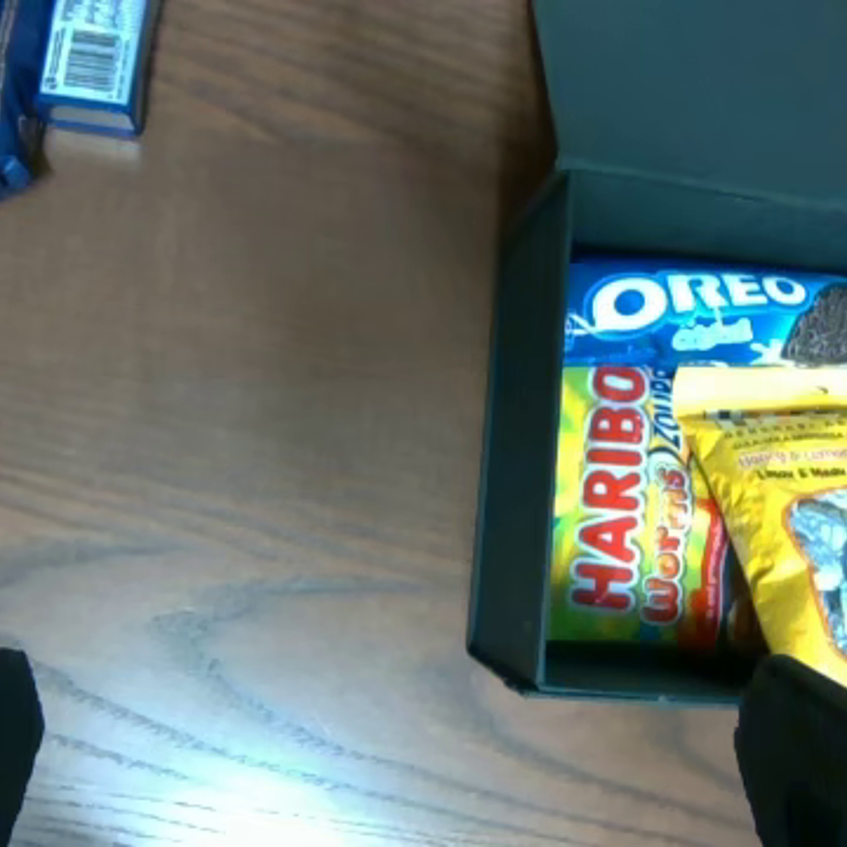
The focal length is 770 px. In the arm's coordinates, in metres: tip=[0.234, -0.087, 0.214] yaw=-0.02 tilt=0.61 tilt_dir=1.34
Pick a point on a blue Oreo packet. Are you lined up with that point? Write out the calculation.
Blue Oreo packet: pixel (667, 314)
Spot straight below the gripper: (298, 580)
Gap right in the picture ≈ 0.141 m
Gap up in the picture ≈ 0.107 m
Picture right, in the arm's axes = (cos(yaw), sin(yaw)) = (cos(-0.02), sin(-0.02)) = (1.000, -0.020)
Picture up, in the arm's axes = (-sin(yaw), cos(yaw)) = (0.020, 1.000)
Move = gap right · picture right + gap up · picture up = 0.141 · (1.000, -0.020) + 0.107 · (0.020, 1.000) = (0.143, 0.104) m
New position = tip + move = (0.234, -0.087) + (0.143, 0.104) = (0.377, 0.017) m
Distance to move = √(0.143² + 0.104²) = 0.177 m
Lined up (within 0.02 m)? 0.177 ≥ 0.02, so no
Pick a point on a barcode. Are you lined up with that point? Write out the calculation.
Barcode: pixel (90, 71)
Spot straight below the gripper: (298, 580)
Gap right in the picture ≈ -0.090 m
Gap up in the picture ≈ 0.204 m
Picture right, in the arm's axes = (cos(yaw), sin(yaw)) = (cos(-0.02), sin(-0.02)) = (1.000, -0.020)
Picture up, in the arm's axes = (-sin(yaw), cos(yaw)) = (0.020, 1.000)
Move = gap right · picture right + gap up · picture up = -0.090 · (1.000, -0.020) + 0.204 · (0.020, 1.000) = (-0.086, 0.206) m
New position = tip + move = (0.234, -0.087) + (-0.086, 0.206) = (0.148, 0.119) m
Distance to move = √((-0.086)² + 0.206²) = 0.223 m
Lined up (within 0.02 m)? 0.223 ≥ 0.02, so no
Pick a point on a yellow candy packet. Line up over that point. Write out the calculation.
Yellow candy packet: pixel (838, 481)
Spot straight below the gripper: (298, 580)
Gap right in the picture ≈ 0.202 m
Gap up in the picture ≈ 0.041 m
Picture right, in the arm's axes = (cos(yaw), sin(yaw)) = (cos(-0.02), sin(-0.02)) = (1.000, -0.020)
Picture up, in the arm's axes = (-sin(yaw), cos(yaw)) = (0.020, 1.000)
Move = gap right · picture right + gap up · picture up = 0.202 · (1.000, -0.020) + 0.041 · (0.020, 1.000) = (0.203, 0.037) m
New position = tip + move = (0.234, -0.087) + (0.203, 0.037) = (0.437, -0.050) m
Distance to move = √(0.203² + 0.037²) = 0.206 m
Lined up before the move (within 0.02 m)? 0.206 ≥ 0.02, so no
